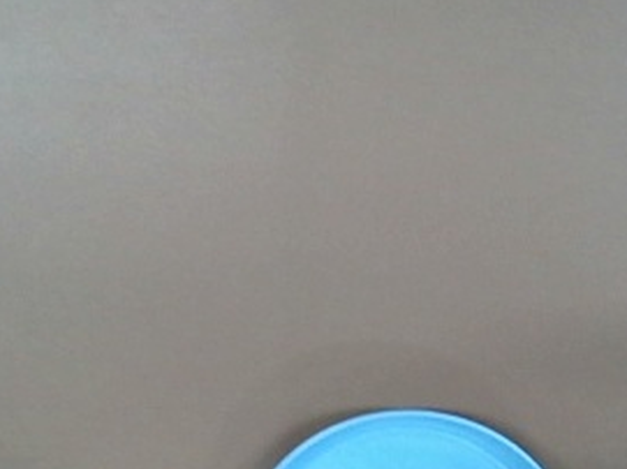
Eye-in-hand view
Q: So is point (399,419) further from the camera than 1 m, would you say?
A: no
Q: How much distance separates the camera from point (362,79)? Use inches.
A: Maybe 19.8 in.
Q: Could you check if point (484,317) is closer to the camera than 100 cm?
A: yes
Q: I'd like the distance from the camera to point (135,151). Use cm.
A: It's roughly 51.2 cm from the lens.
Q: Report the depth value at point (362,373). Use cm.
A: 51.4 cm or so.
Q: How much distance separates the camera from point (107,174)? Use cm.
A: Maybe 51.4 cm.
